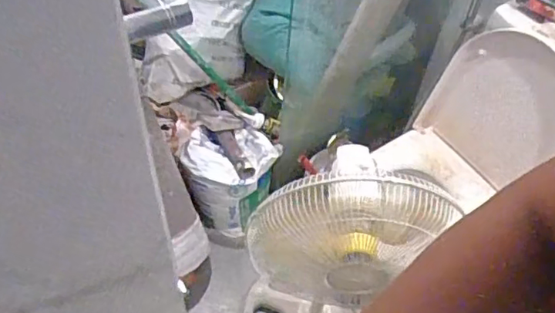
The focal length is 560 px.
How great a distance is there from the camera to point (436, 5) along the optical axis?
1568 millimetres

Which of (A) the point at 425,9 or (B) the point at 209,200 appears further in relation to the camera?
(B) the point at 209,200

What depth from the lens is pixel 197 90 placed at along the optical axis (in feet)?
5.854

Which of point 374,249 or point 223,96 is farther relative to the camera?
point 223,96

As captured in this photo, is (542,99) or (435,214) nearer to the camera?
(435,214)

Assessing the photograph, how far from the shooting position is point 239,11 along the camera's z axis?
1728mm

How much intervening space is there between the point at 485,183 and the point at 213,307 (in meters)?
0.868

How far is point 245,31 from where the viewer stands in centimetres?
176.6

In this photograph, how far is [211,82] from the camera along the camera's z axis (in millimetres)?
1784

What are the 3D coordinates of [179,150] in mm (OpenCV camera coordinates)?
(-298, -17, 1700)

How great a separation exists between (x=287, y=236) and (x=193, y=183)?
2.512 ft

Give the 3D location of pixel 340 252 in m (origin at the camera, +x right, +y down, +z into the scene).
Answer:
(0.118, 0.181, 1.059)

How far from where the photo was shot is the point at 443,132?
150.4cm

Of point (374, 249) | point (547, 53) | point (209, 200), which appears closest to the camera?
point (374, 249)

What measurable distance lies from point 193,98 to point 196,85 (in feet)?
0.139

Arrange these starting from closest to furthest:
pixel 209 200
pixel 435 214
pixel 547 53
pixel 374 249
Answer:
pixel 435 214, pixel 374 249, pixel 547 53, pixel 209 200

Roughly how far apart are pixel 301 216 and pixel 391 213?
0.519ft

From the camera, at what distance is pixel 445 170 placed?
1554mm

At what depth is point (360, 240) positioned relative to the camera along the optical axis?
106.6cm

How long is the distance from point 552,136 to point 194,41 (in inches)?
40.51

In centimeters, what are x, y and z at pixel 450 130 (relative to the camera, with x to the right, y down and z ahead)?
(45.8, -6.8, 148.9)

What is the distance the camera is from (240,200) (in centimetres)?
176.7

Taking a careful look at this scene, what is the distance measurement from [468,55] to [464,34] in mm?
184
